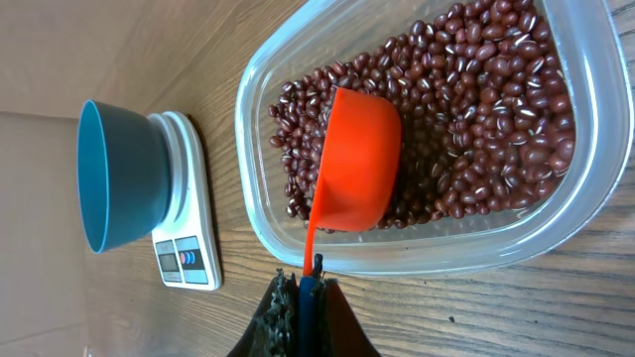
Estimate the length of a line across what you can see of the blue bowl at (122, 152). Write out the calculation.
Actual size ~ 14.0 cm
Edge pixels: (121, 108), (125, 243)
Apparent size = sqrt((125 - 121)**2 + (243 - 108)**2) = 135 px
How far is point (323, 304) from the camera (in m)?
0.075
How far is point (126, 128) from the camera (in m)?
0.315
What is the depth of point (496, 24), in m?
0.125
